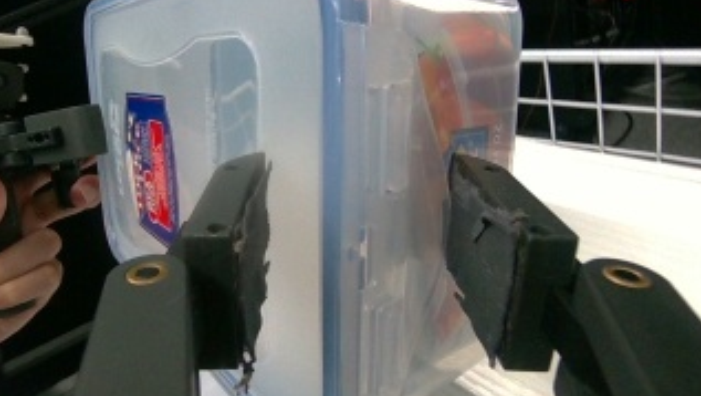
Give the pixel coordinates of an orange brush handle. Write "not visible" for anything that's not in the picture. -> not visible
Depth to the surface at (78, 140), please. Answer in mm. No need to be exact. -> approx. 213 mm
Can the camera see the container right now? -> yes
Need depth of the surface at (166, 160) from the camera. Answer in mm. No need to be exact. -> approx. 185 mm
